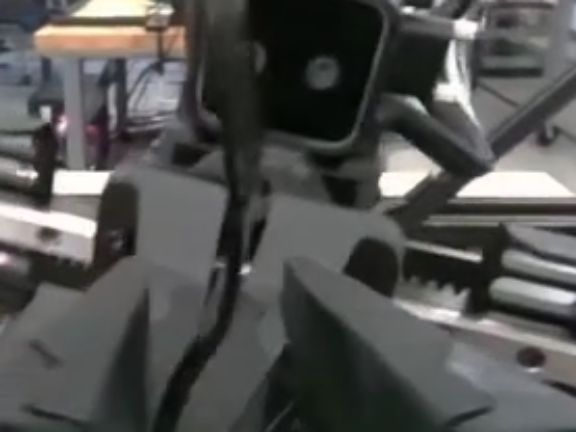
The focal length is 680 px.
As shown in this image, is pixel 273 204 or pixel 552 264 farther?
pixel 552 264

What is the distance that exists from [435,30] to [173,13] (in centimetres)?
192.6

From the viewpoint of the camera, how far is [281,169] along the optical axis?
0.533 ft

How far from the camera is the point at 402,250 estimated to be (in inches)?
6.09

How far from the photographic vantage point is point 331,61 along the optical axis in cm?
16.4

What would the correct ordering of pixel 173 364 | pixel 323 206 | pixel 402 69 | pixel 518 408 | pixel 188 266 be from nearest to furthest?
1. pixel 518 408
2. pixel 173 364
3. pixel 188 266
4. pixel 323 206
5. pixel 402 69

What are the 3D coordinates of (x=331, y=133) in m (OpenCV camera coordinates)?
(0.010, -0.021, 0.173)

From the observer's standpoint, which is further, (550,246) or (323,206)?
(550,246)

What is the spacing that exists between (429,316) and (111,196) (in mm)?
81

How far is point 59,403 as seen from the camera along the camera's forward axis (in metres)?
0.059

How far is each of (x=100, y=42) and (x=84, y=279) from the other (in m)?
1.732

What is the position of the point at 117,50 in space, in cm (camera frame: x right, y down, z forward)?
(-46.9, -45.5, 178.5)

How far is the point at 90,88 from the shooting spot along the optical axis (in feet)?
7.374

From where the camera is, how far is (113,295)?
86 millimetres

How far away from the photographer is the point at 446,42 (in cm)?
17.4

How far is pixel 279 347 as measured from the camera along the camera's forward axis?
0.123 metres

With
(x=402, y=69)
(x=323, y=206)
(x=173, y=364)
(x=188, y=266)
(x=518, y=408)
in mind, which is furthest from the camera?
(x=402, y=69)

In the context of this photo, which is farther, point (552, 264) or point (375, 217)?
point (552, 264)

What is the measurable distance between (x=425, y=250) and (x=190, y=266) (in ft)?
0.227

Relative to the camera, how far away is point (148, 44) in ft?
5.899

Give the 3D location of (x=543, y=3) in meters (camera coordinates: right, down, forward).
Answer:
(1.359, -1.166, 3.904)

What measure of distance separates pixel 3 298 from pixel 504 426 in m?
0.148
